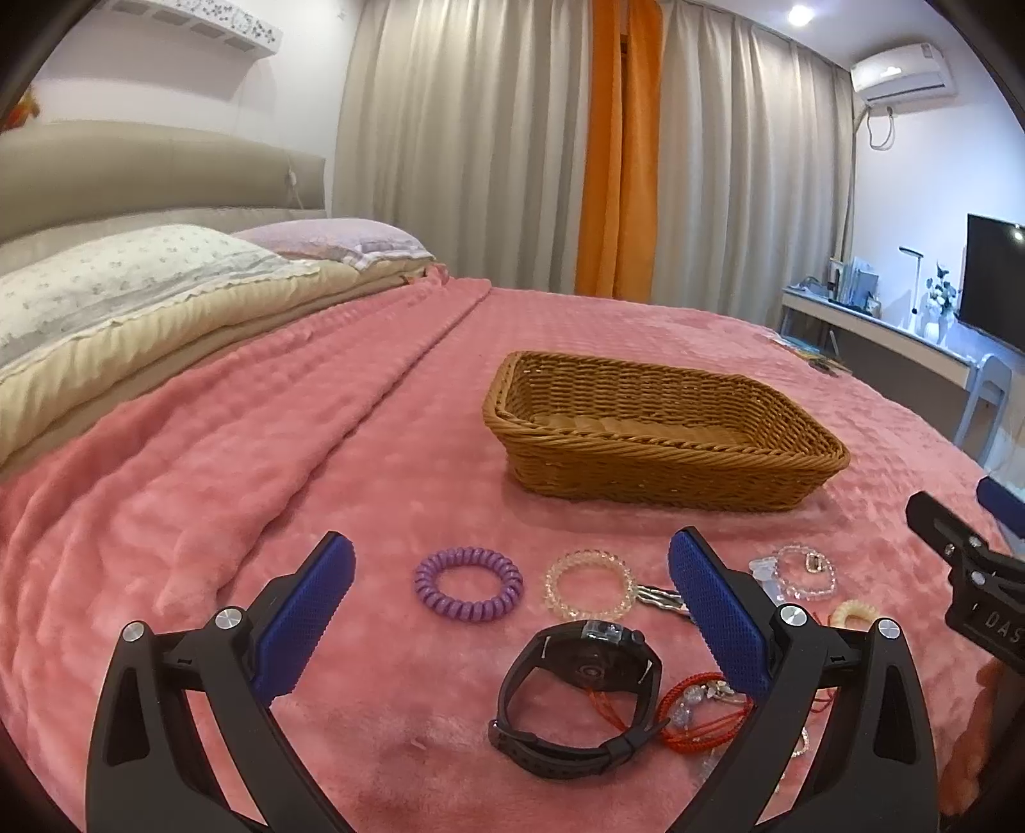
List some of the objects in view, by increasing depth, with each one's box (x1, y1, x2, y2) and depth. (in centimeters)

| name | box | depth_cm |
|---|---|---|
| red string bracelet | [589, 672, 753, 754] | 11.0 |
| black smartwatch | [489, 620, 668, 780] | 13.6 |
| silver hair clip | [635, 585, 691, 620] | 18.4 |
| beige coil hair tie | [544, 550, 637, 622] | 18.7 |
| purple coil hair tie | [414, 548, 523, 622] | 19.0 |
| brown wicker basket | [483, 352, 850, 511] | 36.7 |
| pink pillow | [234, 218, 434, 270] | 81.1 |

